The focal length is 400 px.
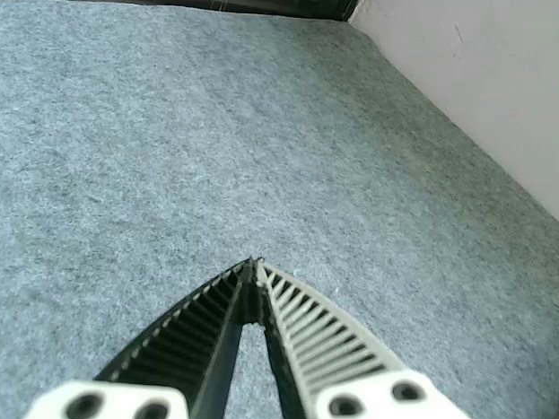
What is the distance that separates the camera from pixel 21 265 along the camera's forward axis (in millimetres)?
194

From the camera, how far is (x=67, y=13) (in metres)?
0.342

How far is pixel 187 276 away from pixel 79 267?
54mm

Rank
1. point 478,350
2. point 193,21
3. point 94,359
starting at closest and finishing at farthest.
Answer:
point 94,359, point 478,350, point 193,21

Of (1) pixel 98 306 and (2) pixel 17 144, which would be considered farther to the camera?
(2) pixel 17 144

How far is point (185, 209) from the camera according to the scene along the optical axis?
0.252 metres

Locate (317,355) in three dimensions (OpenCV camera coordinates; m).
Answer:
(0.008, 0.032, 0.089)

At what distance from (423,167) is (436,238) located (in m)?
0.092

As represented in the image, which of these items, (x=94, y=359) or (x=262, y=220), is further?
(x=262, y=220)

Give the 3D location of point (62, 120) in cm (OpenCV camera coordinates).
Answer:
(-14.0, -5.7, 26.2)

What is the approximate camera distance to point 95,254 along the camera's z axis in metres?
0.211

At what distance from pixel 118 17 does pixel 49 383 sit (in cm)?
32.0

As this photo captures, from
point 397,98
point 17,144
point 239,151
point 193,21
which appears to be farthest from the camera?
point 397,98

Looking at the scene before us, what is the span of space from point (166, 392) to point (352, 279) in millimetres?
203

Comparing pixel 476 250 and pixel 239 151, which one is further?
pixel 476 250

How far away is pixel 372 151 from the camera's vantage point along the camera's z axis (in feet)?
1.242

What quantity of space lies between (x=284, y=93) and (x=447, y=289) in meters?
0.225

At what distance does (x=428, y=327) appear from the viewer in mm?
262

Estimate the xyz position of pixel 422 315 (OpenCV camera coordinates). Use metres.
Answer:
(0.094, 0.070, 0.267)

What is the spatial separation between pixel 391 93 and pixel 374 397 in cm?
45.2

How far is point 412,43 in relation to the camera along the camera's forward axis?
0.515 meters

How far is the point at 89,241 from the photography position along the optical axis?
214 mm

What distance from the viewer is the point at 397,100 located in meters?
0.473
